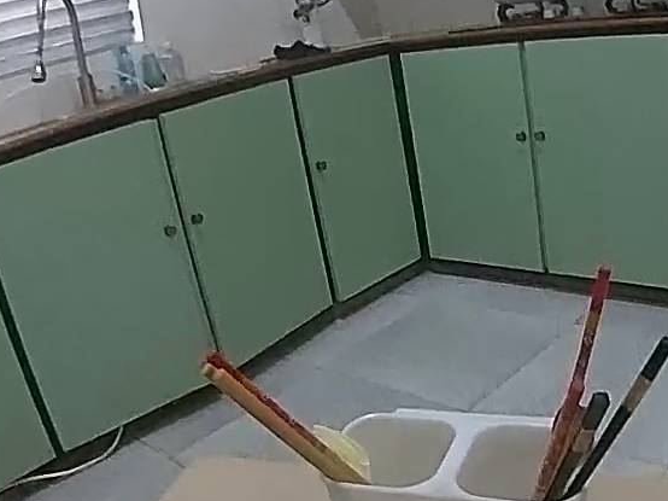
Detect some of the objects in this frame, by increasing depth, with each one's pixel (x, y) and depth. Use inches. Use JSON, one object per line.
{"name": "green cabinet", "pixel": [236, 162], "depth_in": 73.0}
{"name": "green cabinet", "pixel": [351, 128], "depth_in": 86.1}
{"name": "green cabinet", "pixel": [468, 116], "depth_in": 86.4}

